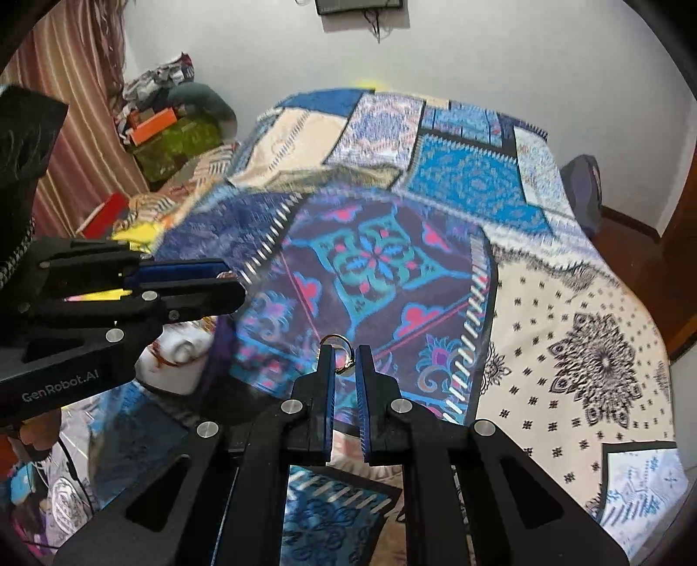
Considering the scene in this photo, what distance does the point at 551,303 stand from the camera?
18.1cm

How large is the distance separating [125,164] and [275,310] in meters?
1.812

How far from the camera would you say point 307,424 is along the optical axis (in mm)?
75

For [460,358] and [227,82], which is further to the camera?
[227,82]

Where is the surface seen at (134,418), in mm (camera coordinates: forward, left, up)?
(158, 173, -110)

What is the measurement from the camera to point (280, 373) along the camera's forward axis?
0.191m

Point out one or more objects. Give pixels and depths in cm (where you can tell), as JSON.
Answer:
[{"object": "thin gold ring", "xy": [342, 343]}, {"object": "bedspread", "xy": [392, 261], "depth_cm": 22.0}, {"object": "white jewelry dish", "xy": [183, 352], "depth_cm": 17.7}, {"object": "curtain", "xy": [73, 87]}]

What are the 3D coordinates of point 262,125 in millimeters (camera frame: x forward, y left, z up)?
(547, 187, 394)

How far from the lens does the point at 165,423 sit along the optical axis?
0.158 metres

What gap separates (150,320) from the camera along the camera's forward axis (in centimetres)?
8.4

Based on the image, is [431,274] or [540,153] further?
[540,153]

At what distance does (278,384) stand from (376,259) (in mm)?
126

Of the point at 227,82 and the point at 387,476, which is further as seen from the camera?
the point at 227,82

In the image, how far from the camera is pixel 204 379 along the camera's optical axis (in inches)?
6.31

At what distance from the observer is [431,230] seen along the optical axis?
0.805 ft

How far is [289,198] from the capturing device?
28.9 centimetres

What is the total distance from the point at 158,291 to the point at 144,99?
5.586ft

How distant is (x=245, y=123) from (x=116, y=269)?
170.4 centimetres
